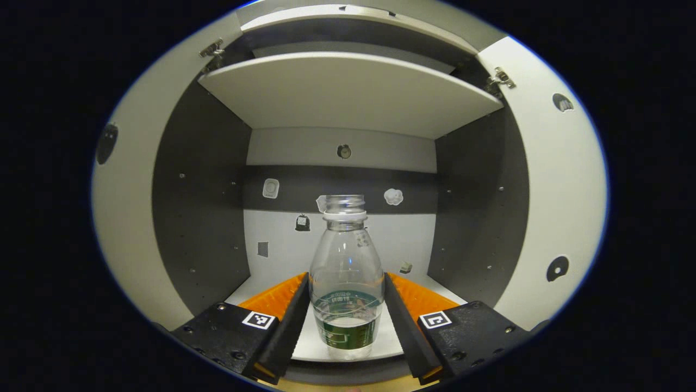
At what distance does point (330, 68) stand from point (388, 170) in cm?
28.7

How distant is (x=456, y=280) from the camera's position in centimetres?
29.0

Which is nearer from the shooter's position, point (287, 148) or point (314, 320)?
point (314, 320)

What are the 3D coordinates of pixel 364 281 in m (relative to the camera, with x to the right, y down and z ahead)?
(0.013, 0.068, 0.113)

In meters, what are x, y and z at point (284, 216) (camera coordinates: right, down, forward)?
(-0.140, 0.047, 0.369)

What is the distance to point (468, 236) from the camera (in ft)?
0.930

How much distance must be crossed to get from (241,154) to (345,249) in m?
0.354

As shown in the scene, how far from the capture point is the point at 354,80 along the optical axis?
0.662 feet

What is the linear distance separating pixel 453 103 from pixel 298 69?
0.260 metres

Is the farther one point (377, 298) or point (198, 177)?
point (198, 177)

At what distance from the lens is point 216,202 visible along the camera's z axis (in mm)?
246

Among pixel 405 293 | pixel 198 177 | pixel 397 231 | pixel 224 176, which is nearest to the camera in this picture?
pixel 405 293

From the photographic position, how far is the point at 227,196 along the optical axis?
285 mm

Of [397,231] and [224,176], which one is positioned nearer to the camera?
[224,176]

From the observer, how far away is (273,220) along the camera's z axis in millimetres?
366

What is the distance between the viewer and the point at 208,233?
0.216 m

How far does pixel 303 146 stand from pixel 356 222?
32.0 centimetres

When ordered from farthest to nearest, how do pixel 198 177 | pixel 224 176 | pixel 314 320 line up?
pixel 224 176
pixel 314 320
pixel 198 177

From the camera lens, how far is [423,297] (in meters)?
0.093

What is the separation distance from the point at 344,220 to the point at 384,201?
0.292 metres

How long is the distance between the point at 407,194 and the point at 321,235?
23.2cm

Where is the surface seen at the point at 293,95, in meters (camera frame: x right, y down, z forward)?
(-0.091, -0.201, 0.239)

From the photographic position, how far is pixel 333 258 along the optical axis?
0.116 meters
